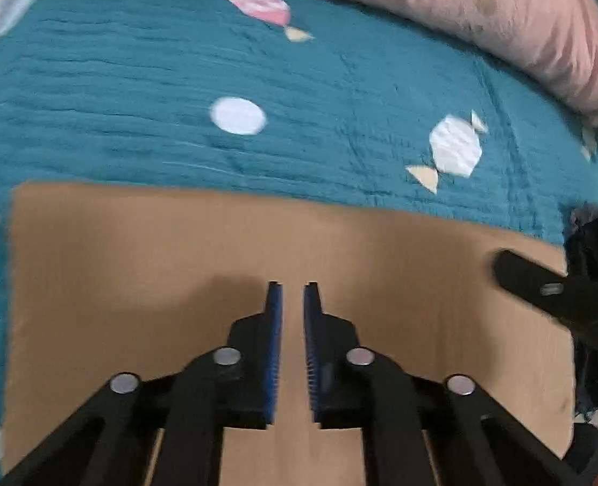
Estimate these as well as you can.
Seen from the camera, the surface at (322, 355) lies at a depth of 9 cm.
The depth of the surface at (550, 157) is 37 cm.
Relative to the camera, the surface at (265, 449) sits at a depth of 15 cm.
